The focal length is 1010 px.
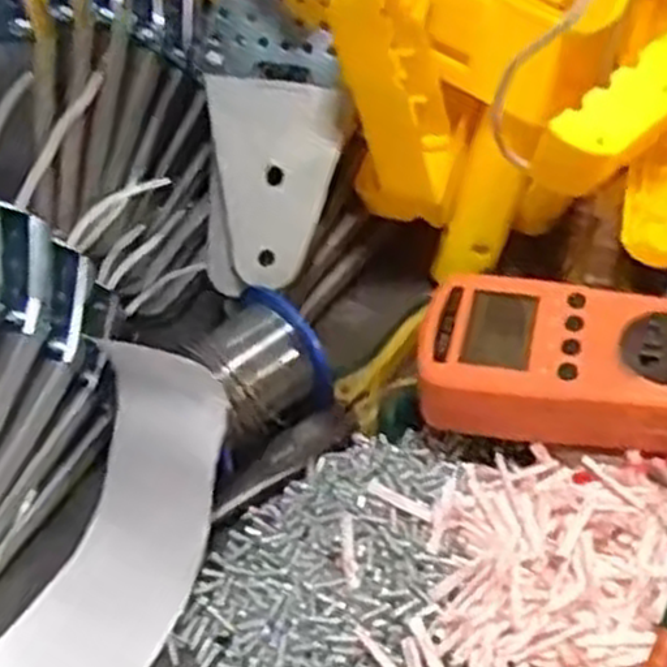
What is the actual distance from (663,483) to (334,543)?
0.439 ft

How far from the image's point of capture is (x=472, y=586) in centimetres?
37.9

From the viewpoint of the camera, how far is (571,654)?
1.178 ft

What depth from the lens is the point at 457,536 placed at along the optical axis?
38.8 cm

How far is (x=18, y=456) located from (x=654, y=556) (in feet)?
0.82

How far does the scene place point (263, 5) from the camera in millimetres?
451

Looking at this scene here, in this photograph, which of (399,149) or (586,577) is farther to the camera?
(399,149)

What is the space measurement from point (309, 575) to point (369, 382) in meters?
0.10

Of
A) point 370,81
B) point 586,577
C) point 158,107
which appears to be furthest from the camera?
point 158,107

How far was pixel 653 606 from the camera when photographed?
0.36 meters

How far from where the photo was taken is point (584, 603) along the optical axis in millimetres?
367

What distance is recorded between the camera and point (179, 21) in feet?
1.50

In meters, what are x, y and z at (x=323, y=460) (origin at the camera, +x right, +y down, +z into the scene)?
(-0.004, 0.054, 0.429)

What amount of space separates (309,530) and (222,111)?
184 millimetres

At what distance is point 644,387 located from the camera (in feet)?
1.25

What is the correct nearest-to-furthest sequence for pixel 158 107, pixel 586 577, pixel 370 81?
pixel 586 577 < pixel 370 81 < pixel 158 107

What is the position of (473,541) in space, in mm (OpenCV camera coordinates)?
(54, 81, 383)

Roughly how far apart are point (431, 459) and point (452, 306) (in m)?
0.07

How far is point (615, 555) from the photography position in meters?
0.38

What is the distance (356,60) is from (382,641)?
228 millimetres

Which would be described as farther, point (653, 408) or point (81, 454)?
point (81, 454)

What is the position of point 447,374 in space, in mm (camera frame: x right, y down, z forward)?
(45, 16, 392)
